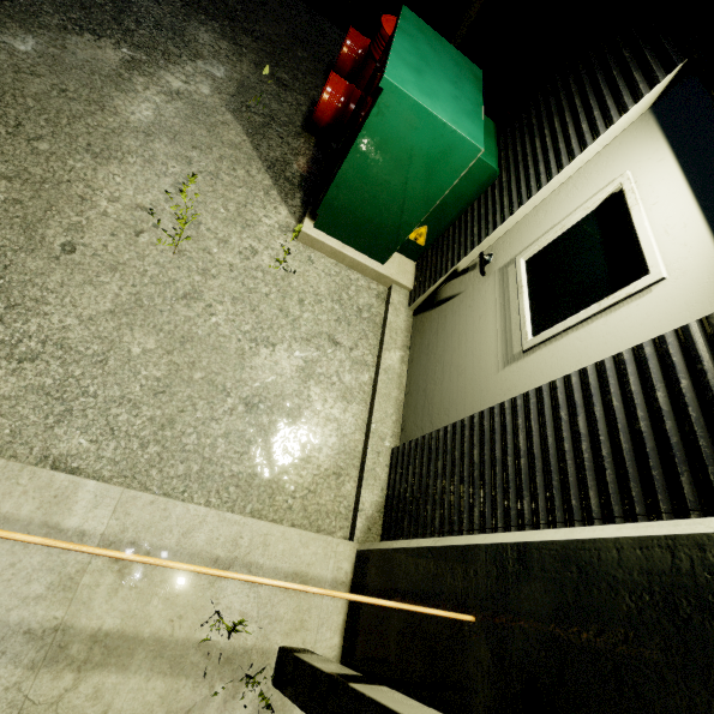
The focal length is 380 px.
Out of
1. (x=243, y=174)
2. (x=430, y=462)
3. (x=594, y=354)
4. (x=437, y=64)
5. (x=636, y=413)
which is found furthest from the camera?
(x=243, y=174)

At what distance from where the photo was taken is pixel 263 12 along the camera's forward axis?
5.12 meters

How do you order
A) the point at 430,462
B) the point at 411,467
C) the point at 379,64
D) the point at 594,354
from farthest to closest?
the point at 379,64 → the point at 411,467 → the point at 430,462 → the point at 594,354

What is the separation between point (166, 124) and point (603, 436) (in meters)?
4.17

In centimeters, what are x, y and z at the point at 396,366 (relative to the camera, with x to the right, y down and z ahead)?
(37, 9, 353)

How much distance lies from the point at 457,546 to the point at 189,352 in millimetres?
2158

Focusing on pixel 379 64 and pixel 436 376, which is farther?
pixel 379 64

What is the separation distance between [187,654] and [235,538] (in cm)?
57

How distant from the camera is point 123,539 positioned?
2.03m

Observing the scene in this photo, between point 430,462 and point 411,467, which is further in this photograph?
point 411,467

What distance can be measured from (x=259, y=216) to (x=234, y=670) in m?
3.39

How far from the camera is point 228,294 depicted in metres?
3.12

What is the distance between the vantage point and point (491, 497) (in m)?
1.99

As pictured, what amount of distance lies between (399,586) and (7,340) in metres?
2.65

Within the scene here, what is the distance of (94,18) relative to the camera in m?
3.68

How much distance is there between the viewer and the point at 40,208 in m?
2.71

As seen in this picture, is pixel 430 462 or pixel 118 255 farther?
pixel 118 255

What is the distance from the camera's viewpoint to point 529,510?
5.78ft

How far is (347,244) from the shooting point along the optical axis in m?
3.78

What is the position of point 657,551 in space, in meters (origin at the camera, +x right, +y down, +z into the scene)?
(0.88, 0.57, 1.09)

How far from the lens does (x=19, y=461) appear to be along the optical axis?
208 centimetres

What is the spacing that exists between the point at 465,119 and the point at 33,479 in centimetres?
355

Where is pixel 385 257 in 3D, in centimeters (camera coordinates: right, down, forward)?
(29, -99, 384)
